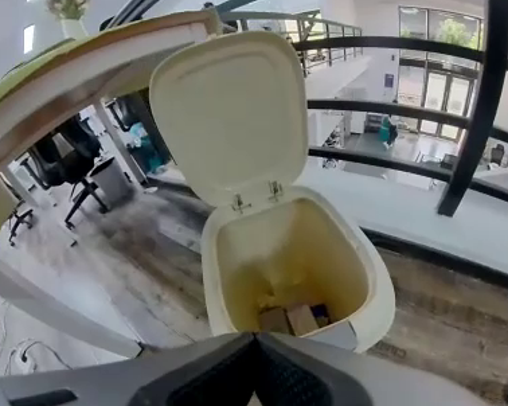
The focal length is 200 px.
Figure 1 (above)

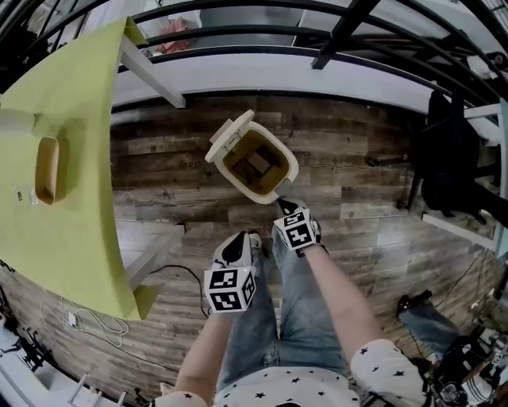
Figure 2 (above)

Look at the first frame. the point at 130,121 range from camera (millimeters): 1504
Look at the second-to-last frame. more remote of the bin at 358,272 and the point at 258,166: point at 258,166
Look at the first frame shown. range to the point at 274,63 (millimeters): 216
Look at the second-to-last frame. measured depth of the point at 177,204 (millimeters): 1134
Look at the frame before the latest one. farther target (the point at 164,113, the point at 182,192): point at 182,192
